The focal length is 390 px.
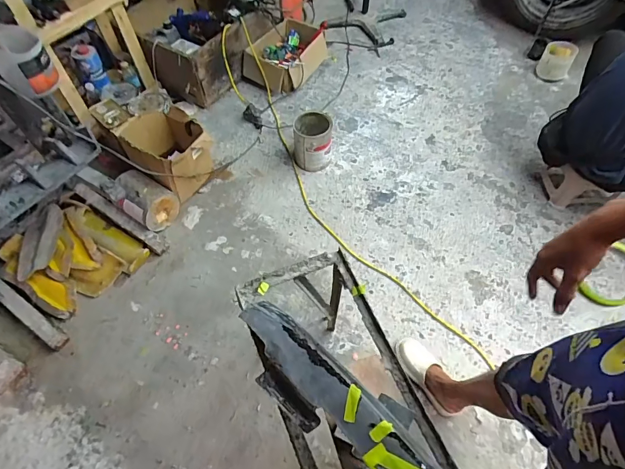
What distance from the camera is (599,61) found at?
150.5 centimetres

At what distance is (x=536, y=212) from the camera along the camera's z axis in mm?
1607

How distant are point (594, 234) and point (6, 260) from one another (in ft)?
6.113

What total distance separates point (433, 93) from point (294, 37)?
0.820 metres

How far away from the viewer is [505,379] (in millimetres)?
784

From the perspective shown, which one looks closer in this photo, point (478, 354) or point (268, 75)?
point (478, 354)

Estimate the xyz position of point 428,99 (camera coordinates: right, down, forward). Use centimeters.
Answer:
(59.3, -68.8, 199.5)

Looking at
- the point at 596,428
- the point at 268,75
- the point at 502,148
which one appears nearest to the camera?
the point at 596,428

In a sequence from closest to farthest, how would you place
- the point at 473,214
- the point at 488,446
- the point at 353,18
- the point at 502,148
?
the point at 488,446
the point at 473,214
the point at 502,148
the point at 353,18

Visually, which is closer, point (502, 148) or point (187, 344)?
point (187, 344)

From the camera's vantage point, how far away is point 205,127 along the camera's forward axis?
1985mm

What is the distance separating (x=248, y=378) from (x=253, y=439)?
181 mm

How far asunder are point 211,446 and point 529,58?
229.8cm

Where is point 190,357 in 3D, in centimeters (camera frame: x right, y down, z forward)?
(-41.3, 41.5, 134.2)

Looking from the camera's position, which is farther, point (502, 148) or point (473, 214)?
point (502, 148)

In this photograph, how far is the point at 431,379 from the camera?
1.186 metres

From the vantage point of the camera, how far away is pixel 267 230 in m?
1.619

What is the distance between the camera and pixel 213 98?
6.715 feet

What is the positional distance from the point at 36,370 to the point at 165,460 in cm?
54.1

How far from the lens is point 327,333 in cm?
138.4

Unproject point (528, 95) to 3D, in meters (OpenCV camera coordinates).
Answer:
(1.082, -0.697, 1.952)

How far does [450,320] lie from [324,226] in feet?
1.979

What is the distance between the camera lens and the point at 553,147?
1.476 metres
